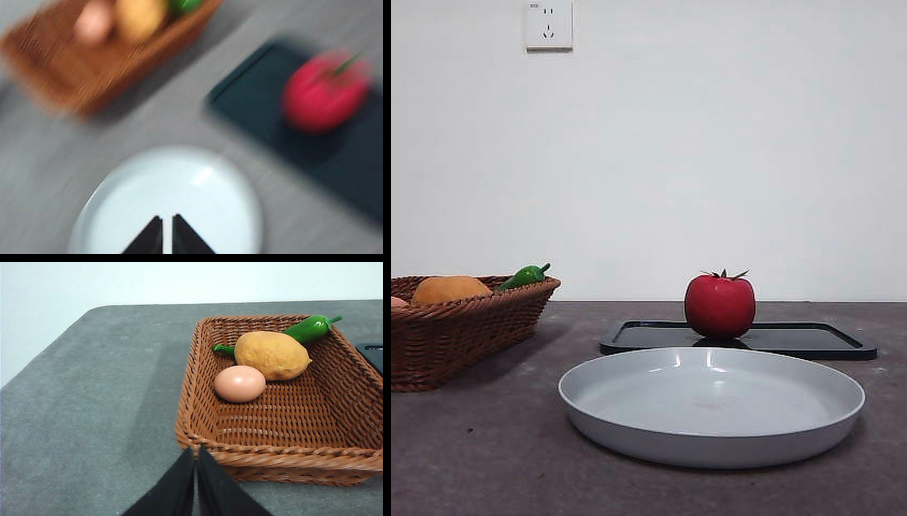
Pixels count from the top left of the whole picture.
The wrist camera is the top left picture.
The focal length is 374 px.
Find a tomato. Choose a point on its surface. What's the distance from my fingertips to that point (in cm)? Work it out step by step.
Where the fingertips would meet: pixel (168, 227), depth ~ 12.3 cm
Tomato: pixel (324, 92), depth ~ 39.6 cm
Ahead = object depth - fingertip depth = 39.6 - 12.3 = 27.3 cm
Right of the fingertips ~ 16.6 cm
Down from the fingertips ~ -7.7 cm
Straight-line distance = sqrt(ahead**2 + right**2 + down**2) = sqrt(27.3**2 + 16.6**2 + (-7.7)**2) = 32.9 cm
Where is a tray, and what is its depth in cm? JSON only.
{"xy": [375, 155], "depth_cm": 41.4}
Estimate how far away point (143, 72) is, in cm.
52.3
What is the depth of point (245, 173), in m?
0.43
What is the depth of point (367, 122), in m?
0.44
